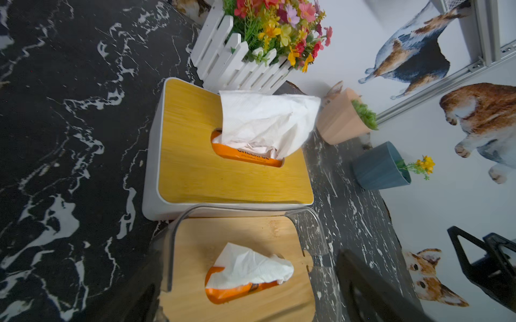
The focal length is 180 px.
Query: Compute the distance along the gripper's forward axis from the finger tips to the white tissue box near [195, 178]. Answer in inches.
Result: about 3.0 in
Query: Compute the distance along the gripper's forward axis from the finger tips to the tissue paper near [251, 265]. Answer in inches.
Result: about 1.5 in
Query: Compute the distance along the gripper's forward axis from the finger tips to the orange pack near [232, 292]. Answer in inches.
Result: about 1.0 in
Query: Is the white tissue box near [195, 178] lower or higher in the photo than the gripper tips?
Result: higher
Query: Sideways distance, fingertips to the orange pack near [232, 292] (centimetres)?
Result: left 1.7 cm
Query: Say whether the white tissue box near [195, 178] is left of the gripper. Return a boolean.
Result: true
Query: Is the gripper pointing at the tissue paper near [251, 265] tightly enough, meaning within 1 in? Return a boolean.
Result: false
